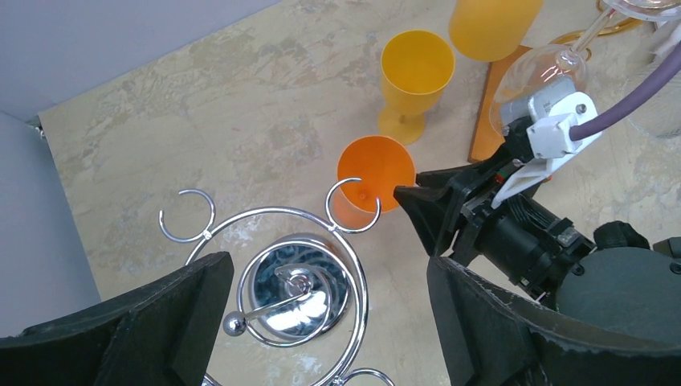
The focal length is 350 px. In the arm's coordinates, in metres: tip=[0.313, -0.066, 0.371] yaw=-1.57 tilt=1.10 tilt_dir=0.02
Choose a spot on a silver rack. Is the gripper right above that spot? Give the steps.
Silver rack: at (299, 275)
Where the gripper would land: (349, 276)
Error right in the image ≈ -0.068 m
Error up in the image ≈ 0.000 m
Image right, in the arm's axes = (cos(yaw), sin(yaw)) = (cos(-1.57), sin(-1.57)) = (0.001, -1.000)
Image up, in the arm's axes = (-sin(yaw), cos(yaw)) = (1.000, 0.001)
Move = error right × image right + error up × image up = -0.068 × (0.001, -1.000) + 0.000 × (1.000, 0.001) = (0.000, 0.068) m
Target = tip + move = (0.313, -0.066) + (0.000, 0.068) = (0.313, 0.002) m
Length of the move = √(0.000² + 0.068²) = 0.068 m
Lined up (within 0.02 m)? 0.068 ≥ 0.02, so no
